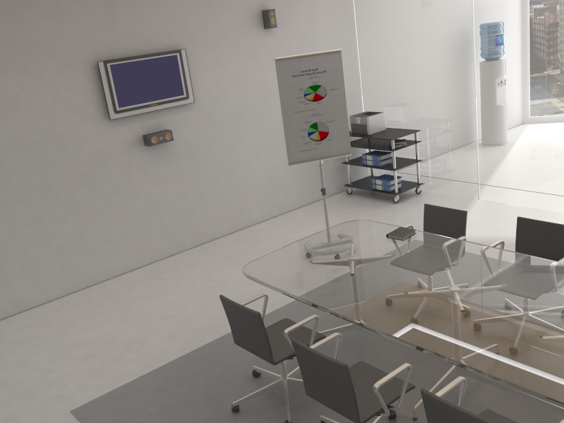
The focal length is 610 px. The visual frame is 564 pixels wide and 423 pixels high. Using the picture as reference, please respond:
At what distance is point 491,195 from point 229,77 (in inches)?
137

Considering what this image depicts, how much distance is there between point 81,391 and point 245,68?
4.23m

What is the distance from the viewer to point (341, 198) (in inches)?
331

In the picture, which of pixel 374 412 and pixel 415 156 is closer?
pixel 374 412

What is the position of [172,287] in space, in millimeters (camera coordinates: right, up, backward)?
(-1103, -771, -6231)

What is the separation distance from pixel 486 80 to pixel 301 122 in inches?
96.9

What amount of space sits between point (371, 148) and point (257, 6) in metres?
2.26

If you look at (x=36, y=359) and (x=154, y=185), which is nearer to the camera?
(x=36, y=359)

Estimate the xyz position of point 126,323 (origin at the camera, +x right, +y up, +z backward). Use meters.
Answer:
(-1.40, -1.01, -5.61)

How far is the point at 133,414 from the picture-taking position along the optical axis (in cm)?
423

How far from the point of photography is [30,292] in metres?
6.18

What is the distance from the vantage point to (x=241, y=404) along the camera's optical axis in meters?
4.16

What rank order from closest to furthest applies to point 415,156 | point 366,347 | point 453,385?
point 453,385 < point 366,347 < point 415,156

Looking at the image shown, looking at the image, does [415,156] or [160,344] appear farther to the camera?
[415,156]

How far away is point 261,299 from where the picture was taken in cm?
569

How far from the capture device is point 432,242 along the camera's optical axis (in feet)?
14.9

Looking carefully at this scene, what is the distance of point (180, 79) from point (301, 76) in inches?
61.2

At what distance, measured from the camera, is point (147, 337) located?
208 inches

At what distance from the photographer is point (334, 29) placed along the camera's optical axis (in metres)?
8.13

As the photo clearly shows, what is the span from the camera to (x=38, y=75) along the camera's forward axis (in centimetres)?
591

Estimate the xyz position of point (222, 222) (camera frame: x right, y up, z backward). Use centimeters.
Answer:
(-72, -14, -750)

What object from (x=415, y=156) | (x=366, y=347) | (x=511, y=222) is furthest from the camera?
(x=415, y=156)

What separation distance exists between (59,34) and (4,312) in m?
2.73
